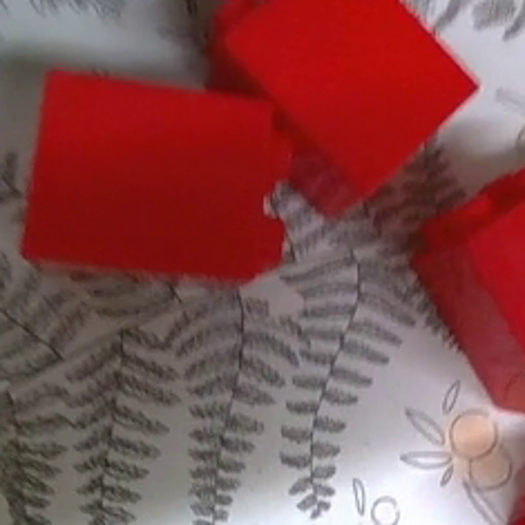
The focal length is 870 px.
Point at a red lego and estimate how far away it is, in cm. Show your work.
Pixel: (153, 177)
Endpoints: (34, 165), (267, 194)
Apparent size = sqrt((267 - 34)^2 + (194 - 165)^2) = 235 px
Real size: about 3.8 cm
Distance from the camera = focal length * real size / apparent size = 870 * 3.8 / 235 = 14.1 cm
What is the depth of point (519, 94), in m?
0.199
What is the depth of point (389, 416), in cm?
18.0
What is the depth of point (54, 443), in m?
0.164
